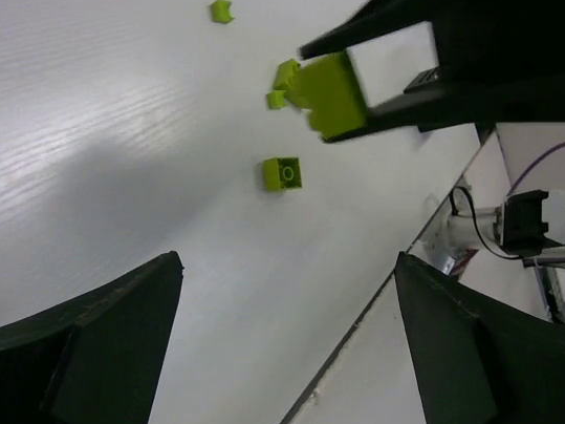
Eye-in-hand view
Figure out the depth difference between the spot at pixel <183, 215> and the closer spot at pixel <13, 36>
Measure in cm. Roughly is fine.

It's 7 cm farther away.

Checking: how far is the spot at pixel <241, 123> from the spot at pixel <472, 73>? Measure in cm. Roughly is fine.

Estimated: 25 cm.

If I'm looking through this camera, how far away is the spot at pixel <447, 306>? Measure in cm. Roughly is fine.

9 cm, roughly.

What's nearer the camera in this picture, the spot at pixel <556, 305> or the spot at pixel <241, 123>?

The spot at pixel <241, 123> sits closer.

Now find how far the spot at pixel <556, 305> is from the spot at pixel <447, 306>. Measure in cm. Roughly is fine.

It's about 120 cm.

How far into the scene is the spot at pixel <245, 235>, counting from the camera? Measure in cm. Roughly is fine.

Estimated at 39 cm.

